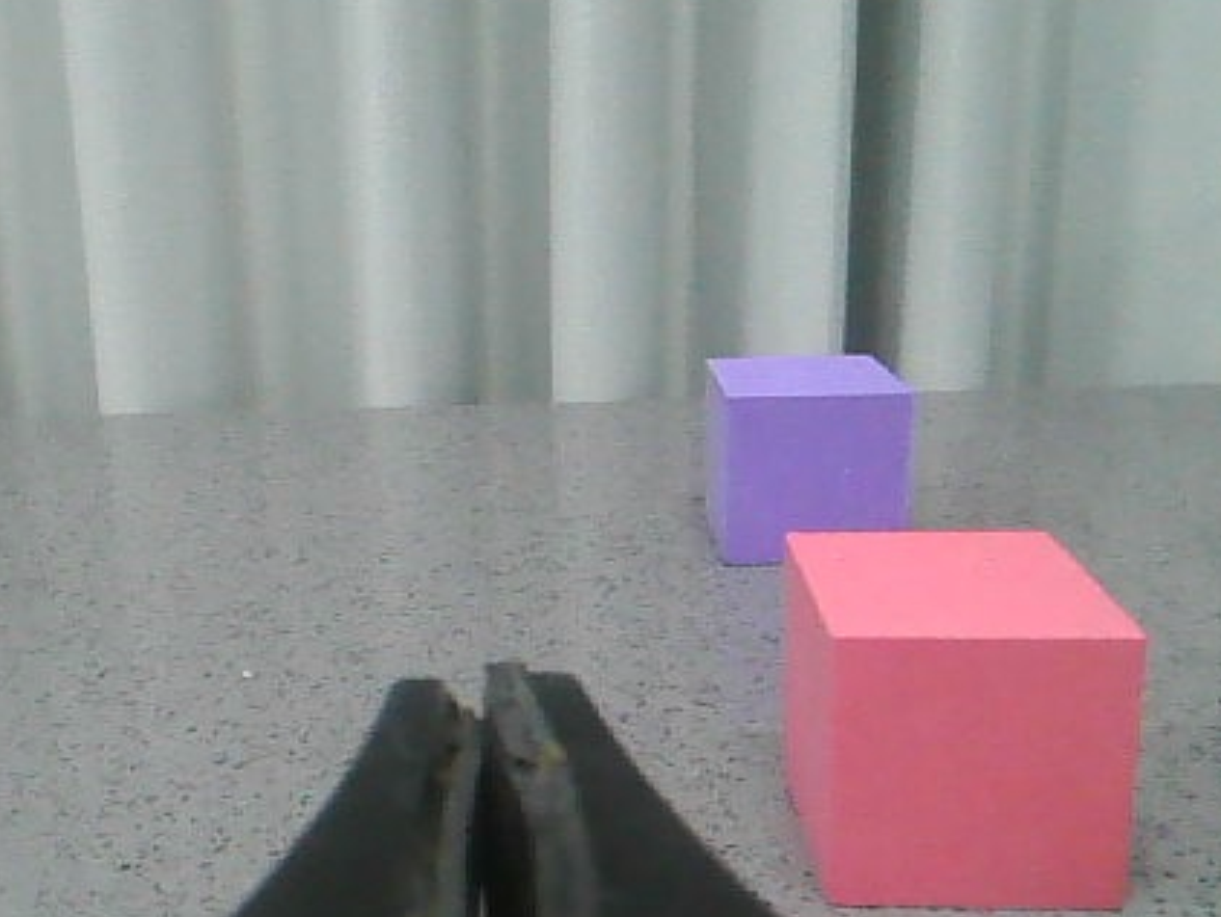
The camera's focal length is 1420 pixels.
3D dist the red-pink cube near <959, 663> to the purple cube near <805, 432> = 20.1 centimeters
front-most of the purple cube near <805, 432>, the red-pink cube near <959, 663> = the red-pink cube
required jaw opening for the red-pink cube near <959, 663> = 7.6 centimeters
